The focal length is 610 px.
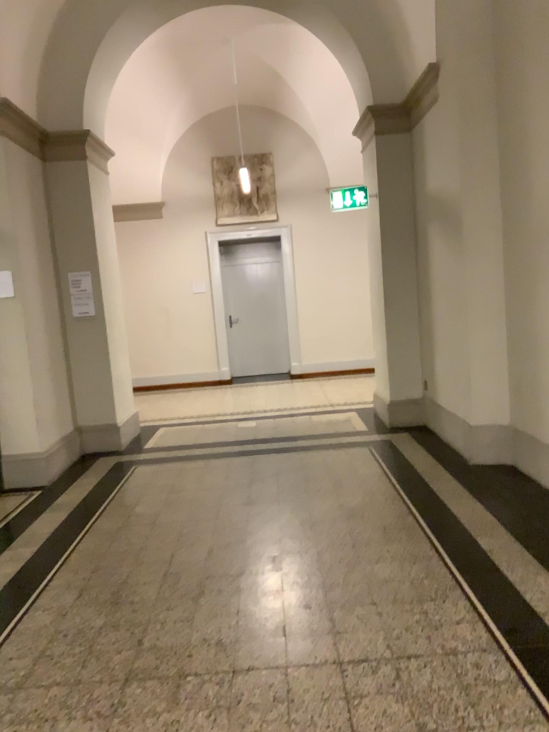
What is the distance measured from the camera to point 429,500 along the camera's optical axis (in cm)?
388

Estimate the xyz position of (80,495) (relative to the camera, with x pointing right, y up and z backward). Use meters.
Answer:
(-1.43, -1.01, -4.50)

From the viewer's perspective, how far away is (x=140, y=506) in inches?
164

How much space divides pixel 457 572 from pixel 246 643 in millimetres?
1100

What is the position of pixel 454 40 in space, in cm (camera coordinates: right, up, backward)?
(130, 227, -435)

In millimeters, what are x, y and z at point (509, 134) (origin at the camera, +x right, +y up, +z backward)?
(1559, 1479, -4031)

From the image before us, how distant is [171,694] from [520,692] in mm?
1203

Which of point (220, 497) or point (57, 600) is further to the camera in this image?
point (220, 497)

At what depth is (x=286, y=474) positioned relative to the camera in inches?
184

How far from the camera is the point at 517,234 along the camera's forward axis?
13.4 feet

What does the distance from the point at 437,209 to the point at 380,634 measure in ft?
11.2

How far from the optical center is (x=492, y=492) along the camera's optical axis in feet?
12.9

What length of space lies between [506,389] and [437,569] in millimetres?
1932

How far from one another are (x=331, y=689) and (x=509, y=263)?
3159 mm

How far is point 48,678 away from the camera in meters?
2.31

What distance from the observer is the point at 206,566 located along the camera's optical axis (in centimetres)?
316

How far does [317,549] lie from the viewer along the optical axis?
3.29m

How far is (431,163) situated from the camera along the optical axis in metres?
4.93

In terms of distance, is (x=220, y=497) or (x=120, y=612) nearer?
(x=120, y=612)

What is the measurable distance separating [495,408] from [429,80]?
106 inches
